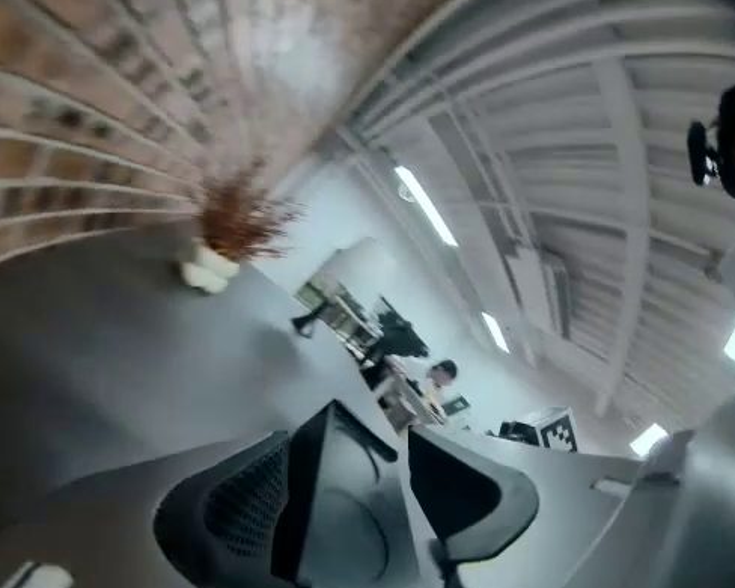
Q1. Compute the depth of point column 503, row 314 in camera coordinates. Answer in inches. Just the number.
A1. 157.1

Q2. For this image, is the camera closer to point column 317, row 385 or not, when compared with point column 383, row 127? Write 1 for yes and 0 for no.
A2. 1

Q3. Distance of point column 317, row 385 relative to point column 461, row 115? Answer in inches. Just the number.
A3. 93.4

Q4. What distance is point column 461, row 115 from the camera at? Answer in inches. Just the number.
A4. 67.2

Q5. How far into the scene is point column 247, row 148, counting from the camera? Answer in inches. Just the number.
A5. 35.1

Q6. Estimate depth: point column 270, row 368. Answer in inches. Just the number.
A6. 15.1

